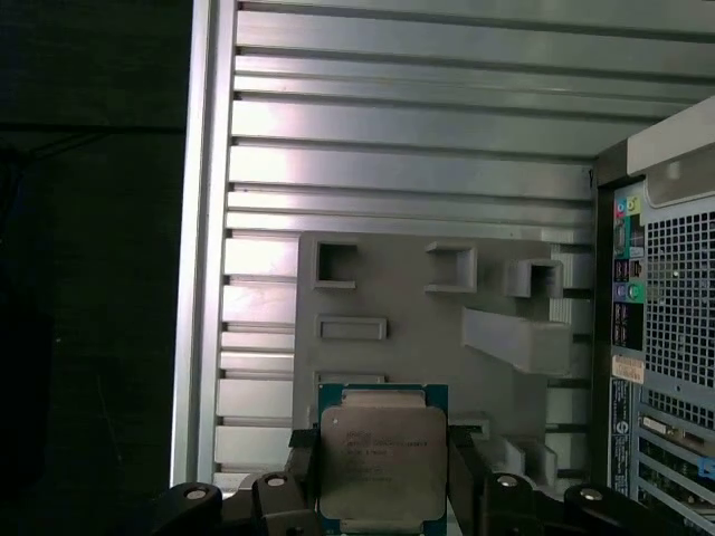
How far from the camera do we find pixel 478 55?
0.391 m

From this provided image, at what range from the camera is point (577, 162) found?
0.396 m

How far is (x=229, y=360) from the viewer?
0.377 meters

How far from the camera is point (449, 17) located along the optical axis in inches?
15.40

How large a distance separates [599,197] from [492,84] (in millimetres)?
136

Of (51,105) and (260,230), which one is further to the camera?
(51,105)

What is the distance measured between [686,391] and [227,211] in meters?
0.367

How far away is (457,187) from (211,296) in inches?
9.15

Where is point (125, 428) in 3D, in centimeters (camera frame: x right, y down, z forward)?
(-62.2, 42.2, 119.1)

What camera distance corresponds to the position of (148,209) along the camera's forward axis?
120.4 cm

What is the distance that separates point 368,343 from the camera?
37.4 centimetres

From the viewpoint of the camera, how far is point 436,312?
1.242 feet

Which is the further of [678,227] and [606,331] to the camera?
[606,331]

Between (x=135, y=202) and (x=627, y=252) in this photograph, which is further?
(x=135, y=202)

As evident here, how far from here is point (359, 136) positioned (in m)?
0.386

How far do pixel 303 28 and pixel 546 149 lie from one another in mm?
240

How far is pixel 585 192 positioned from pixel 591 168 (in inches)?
0.90

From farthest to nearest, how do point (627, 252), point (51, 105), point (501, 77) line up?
point (51, 105)
point (501, 77)
point (627, 252)

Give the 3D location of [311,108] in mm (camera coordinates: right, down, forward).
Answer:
(-38, -142, 384)

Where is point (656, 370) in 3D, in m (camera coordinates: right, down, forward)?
(0.219, 0.071, 0.319)

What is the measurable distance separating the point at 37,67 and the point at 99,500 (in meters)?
1.189

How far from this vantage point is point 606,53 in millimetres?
397

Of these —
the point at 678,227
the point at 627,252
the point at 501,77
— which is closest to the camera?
the point at 678,227
